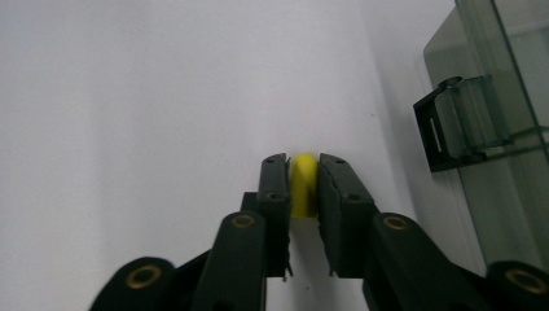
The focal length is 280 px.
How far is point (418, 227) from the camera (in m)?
0.06
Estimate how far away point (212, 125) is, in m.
0.12
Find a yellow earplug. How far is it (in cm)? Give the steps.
Pixel: (303, 162)
Endpoints: (303, 153), (303, 217)
Size in pixels = 217 − 153 = 64 px
Physical size ≈ 2.1 cm
Depth = focal length × physical size ÷ size in pixels = 280 × 2.1 ÷ 64 = 9.2 cm
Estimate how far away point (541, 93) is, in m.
0.11
